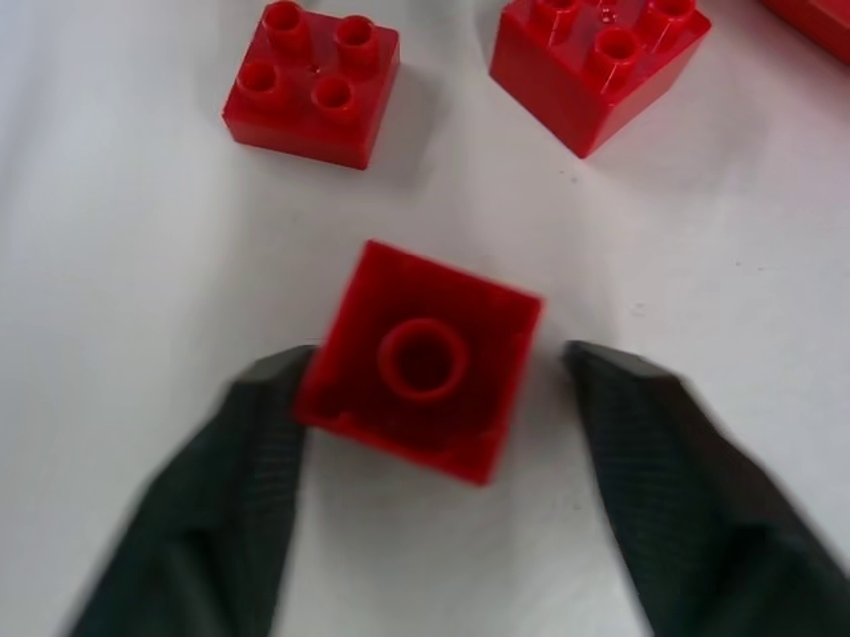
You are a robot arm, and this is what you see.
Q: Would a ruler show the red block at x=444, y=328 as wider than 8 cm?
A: No.
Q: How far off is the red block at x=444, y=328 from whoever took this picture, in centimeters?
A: 9.0
